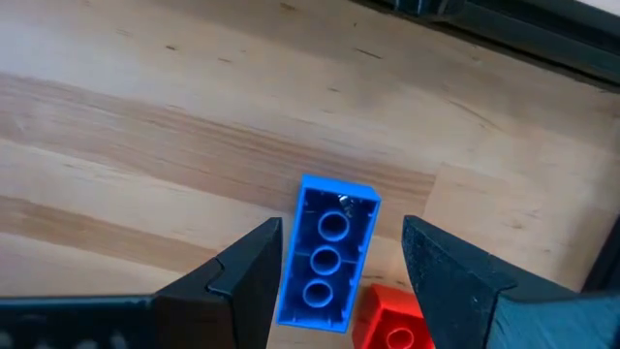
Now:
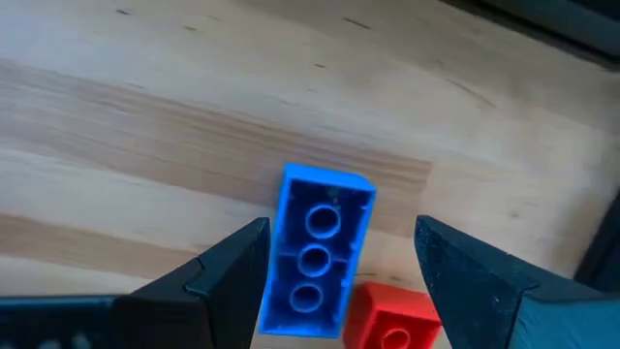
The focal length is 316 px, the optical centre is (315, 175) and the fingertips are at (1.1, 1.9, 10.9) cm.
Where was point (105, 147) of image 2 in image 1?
[152, 159]
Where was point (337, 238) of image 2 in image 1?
[346, 241]
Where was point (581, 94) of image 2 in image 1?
[580, 114]
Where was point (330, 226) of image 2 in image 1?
[340, 230]
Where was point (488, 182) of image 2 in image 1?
[491, 195]
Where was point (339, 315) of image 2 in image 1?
[347, 311]
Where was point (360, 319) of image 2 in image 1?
[367, 318]
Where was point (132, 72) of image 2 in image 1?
[175, 96]
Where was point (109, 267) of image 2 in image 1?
[151, 261]
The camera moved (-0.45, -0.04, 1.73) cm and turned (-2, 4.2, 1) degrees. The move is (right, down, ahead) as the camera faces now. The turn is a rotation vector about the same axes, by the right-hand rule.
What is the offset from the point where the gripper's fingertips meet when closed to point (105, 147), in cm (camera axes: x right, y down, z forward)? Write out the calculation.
Match in image 1: (152, 159)
Lens distortion: small
Without the rotation = (152, 159) rotated by (2, -4.2, -1) degrees = (121, 150)
Shift in x = 121 - 105 = 16 px
Pixels from centre = 121 - 315 = -194 px
Depth = (focal length * move right - pixels from centre * move ahead) / shift = (316 * (-0.45) - (-194) * 1.73) / 16 = (-142.2 - (-335.62)) / 16 = 193.42 / 16 = 12.1 cm
Right of the camera ≈ -8.2 cm
Down from the camera ≈ -1.1 cm
Offset = (right, down, depth) - fingertips = (-8.2, -1.1, 12.1) - (1.1, 1.9, 10.9) = (-9.3, -3.0, 1.2) cm
Would closing now pinch that exact spot? no
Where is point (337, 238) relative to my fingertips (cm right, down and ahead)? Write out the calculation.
Match in image 1: (346, 241)
Lens distortion: small
Without the rotation = (346, 241) rotated by (2, -4.2, -1) degrees = (324, 229)
Shift in x = 324 - 337 = -13 px
Pixels from centre = 324 - 315 = 9 px
Depth = (focal length * move right - pixels from centre * move ahead) / shift = (316 * (-0.45) - 9 * 1.73) / (-13) = (-142.2 - 15.57) / (-13) = -157.77 / (-13) = 12.1 cm
Right of the camera = (x - centre x) * depth / focal length = (337 - 315) * 12.1 / 316 = 0.8 cm
Down from the camera = (y - centre y) * depth / focal length = (238 - 175) * 12.1 / 316 = 2.4 cm
Offset = (right, down, depth) - fingertips = (0.8, 2.4, 12.1) - (1.1, 1.9, 10.9) = (-0.3, 0.5, 1.2) cm
Would closing now pinch that exact spot? maybe
